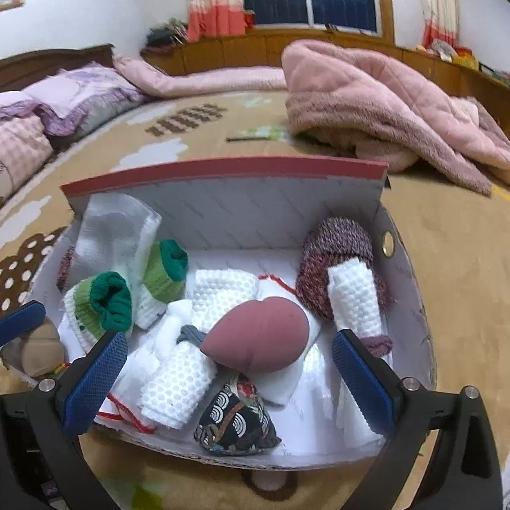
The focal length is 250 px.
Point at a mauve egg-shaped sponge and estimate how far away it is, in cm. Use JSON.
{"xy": [263, 335], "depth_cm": 10.4}
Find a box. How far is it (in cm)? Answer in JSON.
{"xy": [245, 214], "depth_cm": 19.1}
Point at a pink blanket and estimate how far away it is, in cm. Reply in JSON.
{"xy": [361, 99], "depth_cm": 25.8}
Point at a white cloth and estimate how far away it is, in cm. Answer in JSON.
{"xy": [277, 387], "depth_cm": 12.5}
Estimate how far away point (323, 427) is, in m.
0.116
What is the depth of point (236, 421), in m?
0.098
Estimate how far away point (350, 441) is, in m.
0.100
